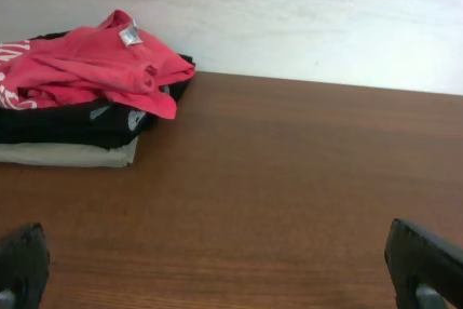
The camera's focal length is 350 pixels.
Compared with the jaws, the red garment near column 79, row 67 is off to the left.
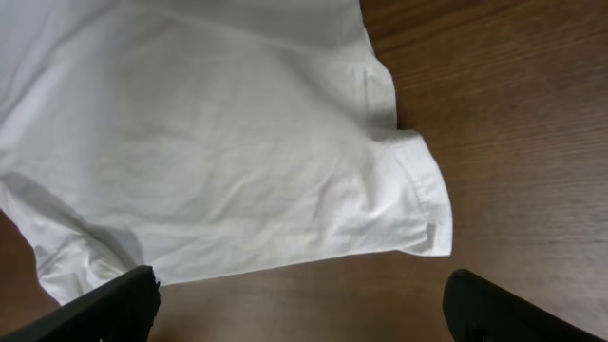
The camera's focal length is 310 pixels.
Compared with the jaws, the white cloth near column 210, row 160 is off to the left.
